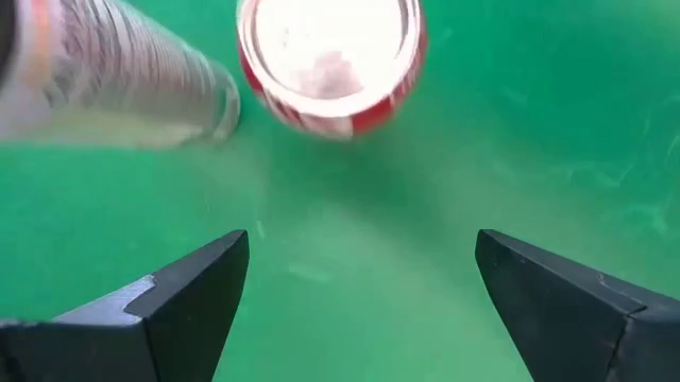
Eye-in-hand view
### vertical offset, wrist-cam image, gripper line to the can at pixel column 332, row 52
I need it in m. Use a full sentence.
Measured in the wrist cam image, the can at pixel column 332, row 52's vertical distance from the end effector's aim line is 0.059 metres up.

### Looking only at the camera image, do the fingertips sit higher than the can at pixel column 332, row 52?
No.

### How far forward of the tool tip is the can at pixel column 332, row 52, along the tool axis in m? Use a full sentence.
Moving straight along its axis, the tool tip reaches the level of the can at pixel column 332, row 52 after 0.020 metres.

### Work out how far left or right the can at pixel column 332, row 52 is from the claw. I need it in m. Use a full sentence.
The left/right gap between the gripper fingers and the can at pixel column 332, row 52 measures 0.013 metres to the left.

